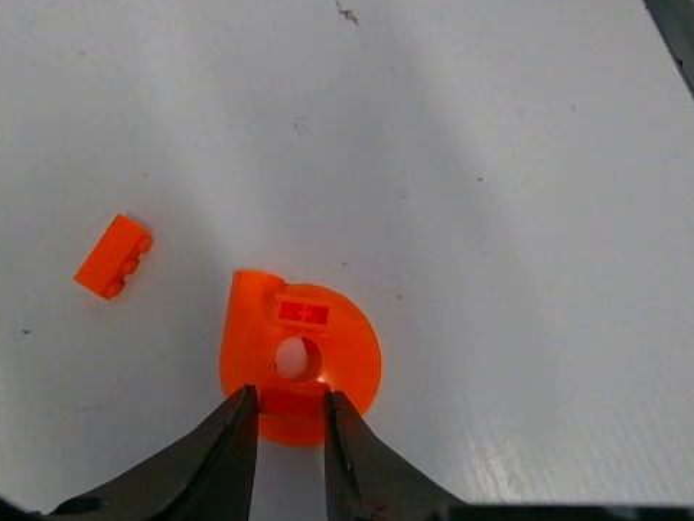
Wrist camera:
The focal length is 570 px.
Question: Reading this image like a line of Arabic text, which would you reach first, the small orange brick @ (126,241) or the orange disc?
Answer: the orange disc

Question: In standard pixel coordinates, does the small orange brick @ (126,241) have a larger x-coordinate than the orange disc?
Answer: no

